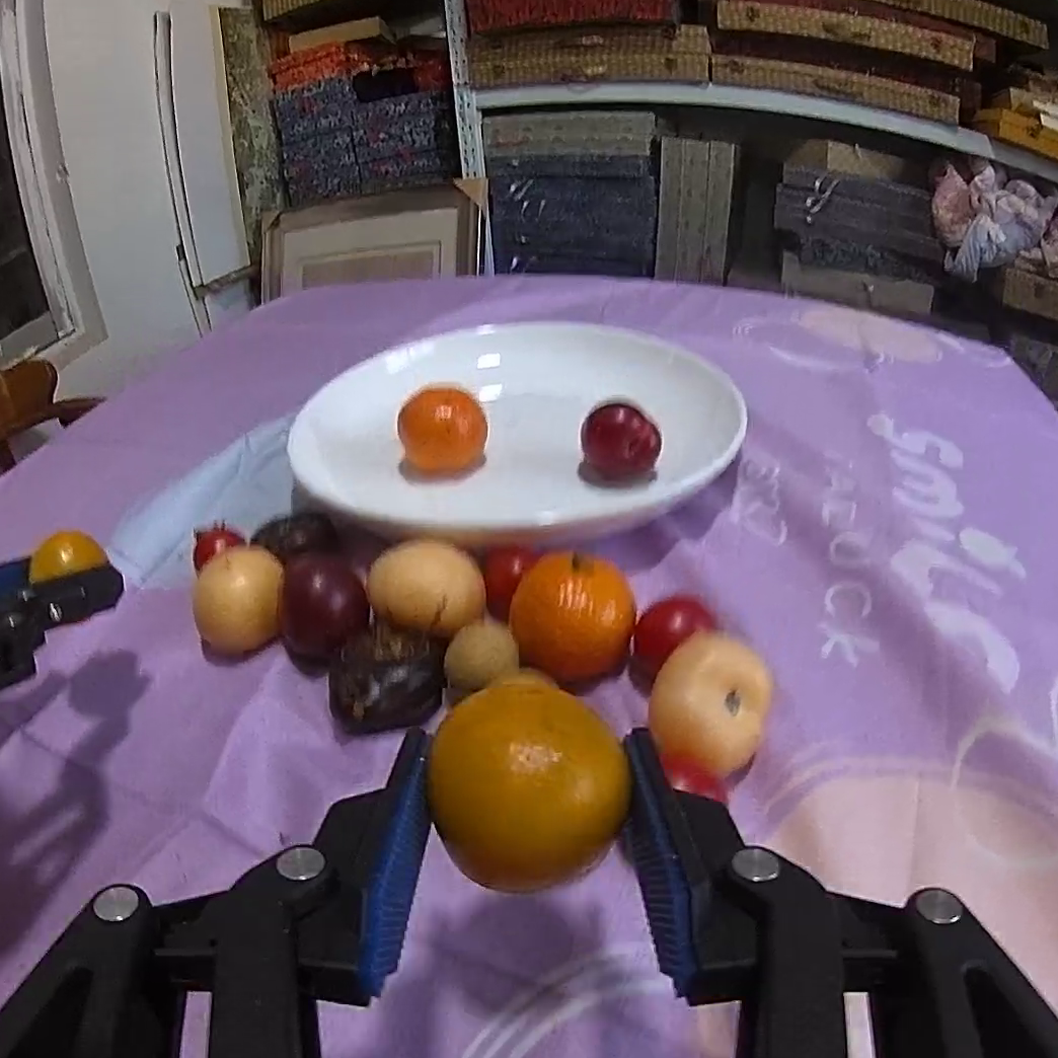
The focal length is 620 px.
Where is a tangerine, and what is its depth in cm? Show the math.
Pixel: (572, 614)
Endpoints: (512, 602), (630, 633)
Span in the image = √((630 − 512)² + (633 − 602)²) = 122 px
True span ≈ 4.4 cm
Depth = focal length × true span ÷ span in the image = 620 × 4.4 ÷ 122 = 22.4 cm
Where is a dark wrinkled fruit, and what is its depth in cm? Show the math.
Pixel: (385, 678)
Endpoints: (328, 678), (444, 678)
Span in the image = 444 − 328 = 116 px
True span ≈ 4.2 cm
Depth = focal length × true span ÷ span in the image = 620 × 4.2 ÷ 116 = 22.4 cm
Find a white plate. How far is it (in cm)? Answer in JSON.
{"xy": [537, 381], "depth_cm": 41.9}
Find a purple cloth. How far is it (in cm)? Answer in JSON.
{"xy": [1004, 720], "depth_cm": 18.7}
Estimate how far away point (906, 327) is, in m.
0.552
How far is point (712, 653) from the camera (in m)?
0.192
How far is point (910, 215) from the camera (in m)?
0.945
